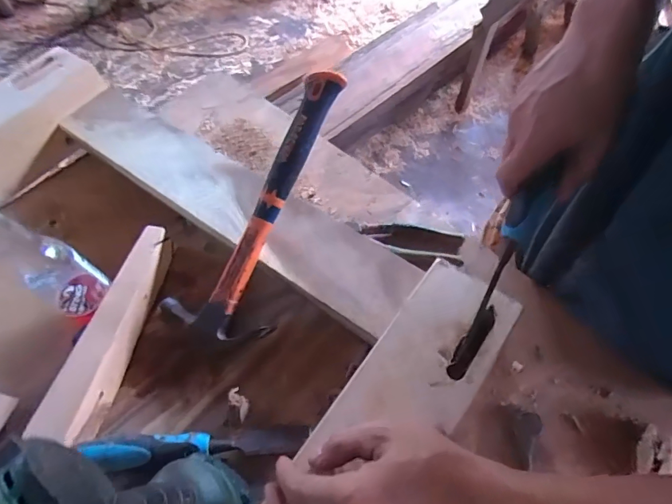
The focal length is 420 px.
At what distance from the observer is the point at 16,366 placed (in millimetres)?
495

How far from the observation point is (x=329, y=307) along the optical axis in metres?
0.431

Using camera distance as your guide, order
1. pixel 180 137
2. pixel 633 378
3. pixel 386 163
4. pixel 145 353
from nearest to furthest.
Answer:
pixel 633 378 → pixel 145 353 → pixel 180 137 → pixel 386 163

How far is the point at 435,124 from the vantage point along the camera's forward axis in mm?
1785

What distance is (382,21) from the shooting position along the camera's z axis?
7.286 feet

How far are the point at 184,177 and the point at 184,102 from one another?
0.235 meters

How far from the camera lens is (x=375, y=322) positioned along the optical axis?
41.1 centimetres

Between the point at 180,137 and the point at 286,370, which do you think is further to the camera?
the point at 180,137

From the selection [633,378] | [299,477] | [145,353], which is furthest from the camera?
[145,353]

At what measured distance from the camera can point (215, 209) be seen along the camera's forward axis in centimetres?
50.5

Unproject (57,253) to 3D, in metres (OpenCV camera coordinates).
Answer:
(-0.275, 0.001, 0.432)

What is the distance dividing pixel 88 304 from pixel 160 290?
0.259ft

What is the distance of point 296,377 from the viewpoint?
45.0 cm

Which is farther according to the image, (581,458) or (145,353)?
(145,353)

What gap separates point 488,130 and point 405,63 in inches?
16.86

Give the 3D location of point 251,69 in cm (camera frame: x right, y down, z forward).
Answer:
(-41.9, -91.7, 213.7)

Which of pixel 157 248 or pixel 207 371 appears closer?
pixel 207 371

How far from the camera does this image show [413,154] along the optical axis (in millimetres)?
1685

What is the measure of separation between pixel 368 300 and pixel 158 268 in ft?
0.850

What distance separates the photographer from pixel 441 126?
5.867 feet

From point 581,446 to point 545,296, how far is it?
0.159 m

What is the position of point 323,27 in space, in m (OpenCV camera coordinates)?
(-0.064, -1.212, 2.271)

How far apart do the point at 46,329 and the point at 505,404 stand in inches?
20.12
